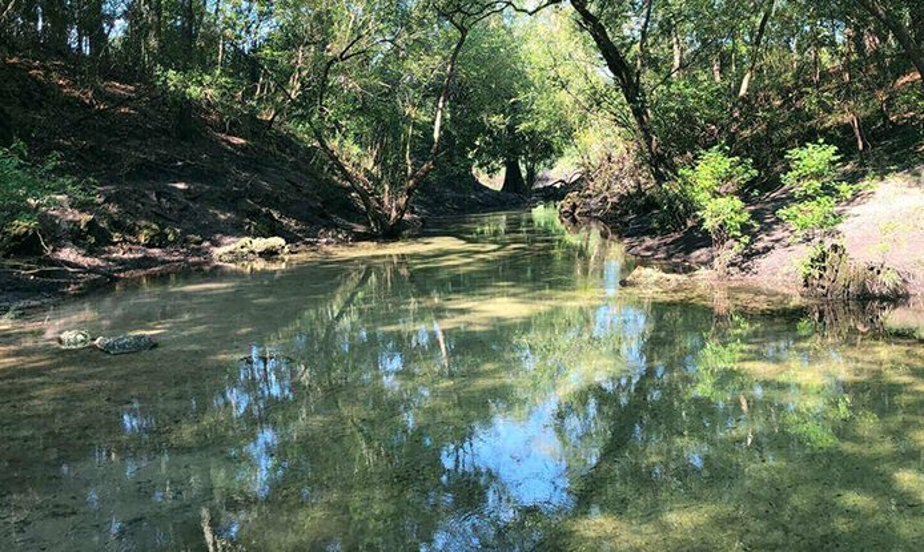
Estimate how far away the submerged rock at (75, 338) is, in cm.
745.9
